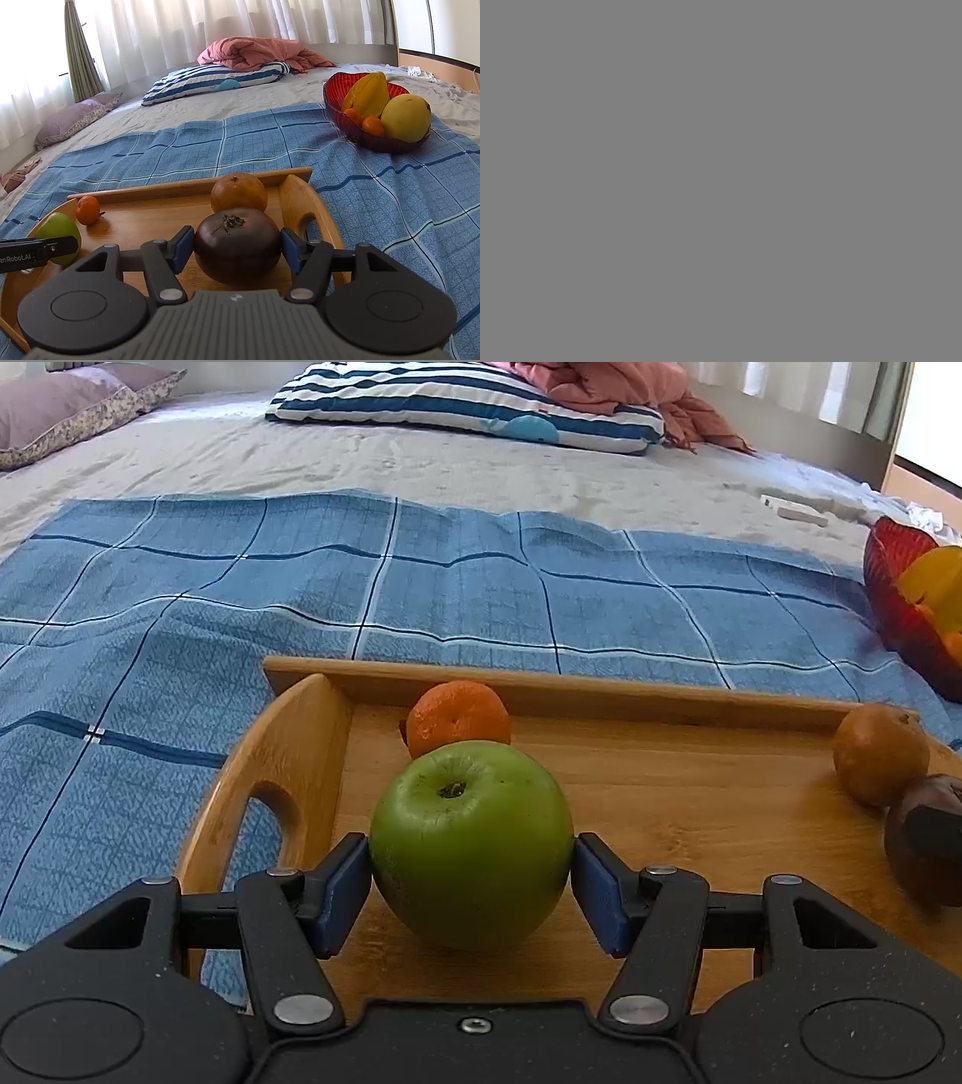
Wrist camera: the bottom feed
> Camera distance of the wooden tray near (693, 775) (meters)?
Looks like 0.241m.
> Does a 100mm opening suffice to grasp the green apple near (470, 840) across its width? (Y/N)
Y
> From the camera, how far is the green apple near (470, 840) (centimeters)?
12.5cm.
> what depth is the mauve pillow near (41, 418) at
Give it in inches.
Its depth is about 29.1in.
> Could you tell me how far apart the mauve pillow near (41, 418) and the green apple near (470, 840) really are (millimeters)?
Just about 1165mm.
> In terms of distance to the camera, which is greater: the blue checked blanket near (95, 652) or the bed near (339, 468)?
the bed
